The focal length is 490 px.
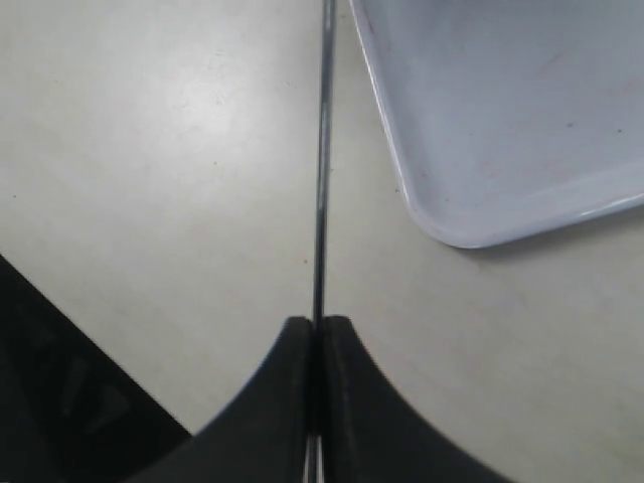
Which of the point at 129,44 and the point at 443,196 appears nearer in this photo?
the point at 443,196

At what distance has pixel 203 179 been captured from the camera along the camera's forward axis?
0.983 ft

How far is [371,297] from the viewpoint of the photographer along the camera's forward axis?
0.790ft

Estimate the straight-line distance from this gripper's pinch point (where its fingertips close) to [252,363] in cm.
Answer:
15.5

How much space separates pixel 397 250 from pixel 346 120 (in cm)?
7.6

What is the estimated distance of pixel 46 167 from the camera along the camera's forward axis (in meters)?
0.366

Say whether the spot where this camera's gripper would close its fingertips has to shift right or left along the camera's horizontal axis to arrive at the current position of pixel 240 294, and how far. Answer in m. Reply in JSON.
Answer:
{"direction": "left", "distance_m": 0.043}

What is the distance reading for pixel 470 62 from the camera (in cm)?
23.8

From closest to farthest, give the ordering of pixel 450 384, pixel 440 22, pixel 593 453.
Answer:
pixel 593 453 < pixel 450 384 < pixel 440 22

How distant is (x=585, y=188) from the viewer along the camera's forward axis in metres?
0.206

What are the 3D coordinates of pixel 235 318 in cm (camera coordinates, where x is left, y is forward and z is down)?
(4.6, 27.3, 5.3)

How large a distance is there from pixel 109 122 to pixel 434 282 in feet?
0.818

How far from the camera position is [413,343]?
22.9cm

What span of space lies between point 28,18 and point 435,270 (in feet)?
1.287

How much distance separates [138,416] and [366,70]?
23.9cm

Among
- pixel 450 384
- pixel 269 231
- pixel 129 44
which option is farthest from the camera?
pixel 129 44

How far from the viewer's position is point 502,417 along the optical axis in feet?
0.681

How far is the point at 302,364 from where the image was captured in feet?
0.301

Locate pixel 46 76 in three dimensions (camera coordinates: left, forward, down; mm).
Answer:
(210, 385, -111)

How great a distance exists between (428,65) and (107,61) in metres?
0.236

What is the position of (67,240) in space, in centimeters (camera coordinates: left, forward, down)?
(17.2, 34.3, 1.3)

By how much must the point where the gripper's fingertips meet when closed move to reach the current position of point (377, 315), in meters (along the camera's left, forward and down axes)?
(-0.028, 0.118, 0.013)

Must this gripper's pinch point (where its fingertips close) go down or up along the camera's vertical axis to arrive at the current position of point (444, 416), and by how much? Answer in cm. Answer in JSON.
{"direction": "down", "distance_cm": 5.3}

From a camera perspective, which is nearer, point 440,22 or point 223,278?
point 440,22

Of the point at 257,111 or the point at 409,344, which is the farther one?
the point at 257,111

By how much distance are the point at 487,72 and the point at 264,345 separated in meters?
0.175

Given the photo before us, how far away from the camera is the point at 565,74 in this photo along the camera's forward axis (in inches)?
8.59
